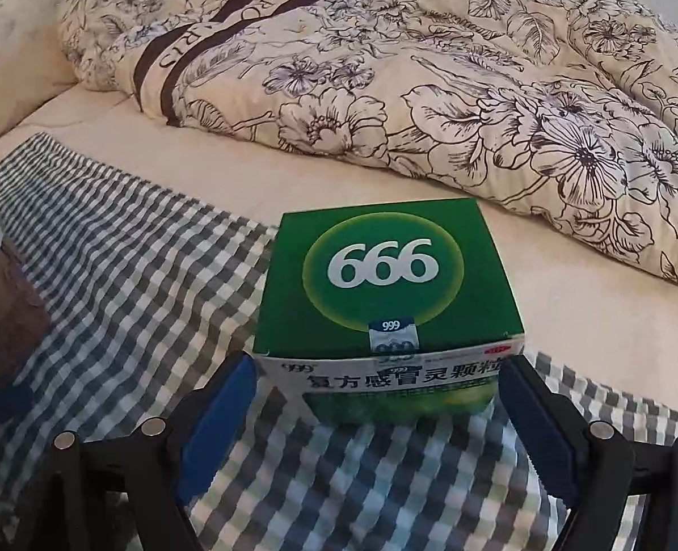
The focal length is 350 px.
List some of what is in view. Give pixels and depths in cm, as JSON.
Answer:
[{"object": "checked cloth", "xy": [112, 254], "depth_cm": 23.5}, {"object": "green medicine box", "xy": [384, 288], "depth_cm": 12.0}, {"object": "floral duvet", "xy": [436, 67], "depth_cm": 27.0}]

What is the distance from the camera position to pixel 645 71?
0.246 m

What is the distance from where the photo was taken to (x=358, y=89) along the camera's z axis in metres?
0.273

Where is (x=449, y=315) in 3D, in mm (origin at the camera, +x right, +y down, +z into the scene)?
(36, 13, 109)

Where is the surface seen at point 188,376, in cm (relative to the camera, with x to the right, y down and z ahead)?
(-8.6, 5.7, 18.1)

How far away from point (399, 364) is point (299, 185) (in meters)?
0.214

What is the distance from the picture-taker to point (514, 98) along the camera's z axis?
0.240 metres

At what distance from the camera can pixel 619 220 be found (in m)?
0.202

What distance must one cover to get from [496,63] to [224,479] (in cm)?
42.4

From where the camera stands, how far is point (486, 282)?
0.114 m

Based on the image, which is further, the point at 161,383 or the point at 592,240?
the point at 592,240

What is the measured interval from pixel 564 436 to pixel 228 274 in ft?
0.671

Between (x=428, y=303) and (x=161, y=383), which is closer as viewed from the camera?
(x=428, y=303)

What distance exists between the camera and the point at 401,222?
0.139m

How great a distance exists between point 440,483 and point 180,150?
38.1 cm

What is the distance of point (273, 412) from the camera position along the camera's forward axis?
16.4 centimetres

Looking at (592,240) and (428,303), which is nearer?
(428,303)

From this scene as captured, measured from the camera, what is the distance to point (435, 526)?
13.0 centimetres
